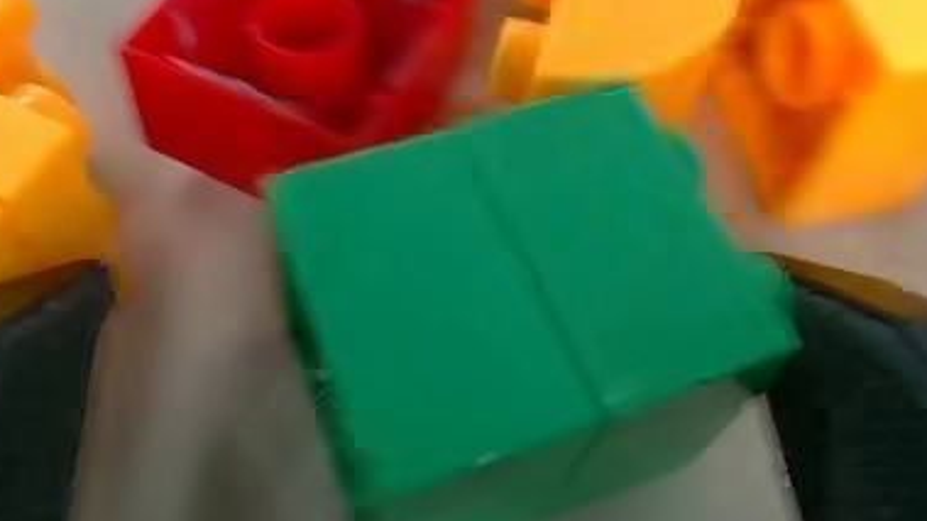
[INFO] object width the green block: 3.9 centimeters
[INFO] the green block range from camera: 7.9 centimeters
